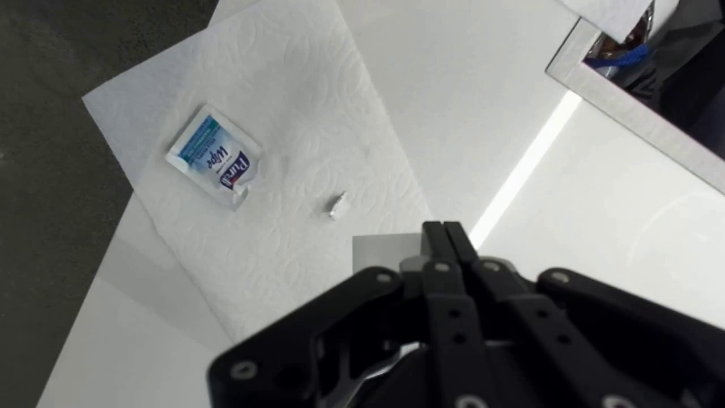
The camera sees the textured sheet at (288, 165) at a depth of 28.8 centimetres.
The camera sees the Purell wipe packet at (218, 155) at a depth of 28.0 centimetres.
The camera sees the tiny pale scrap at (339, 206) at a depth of 29.6 centimetres.
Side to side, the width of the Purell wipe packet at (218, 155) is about 5.5 centimetres.
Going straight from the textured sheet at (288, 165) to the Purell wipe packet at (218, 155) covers 4.7 centimetres.
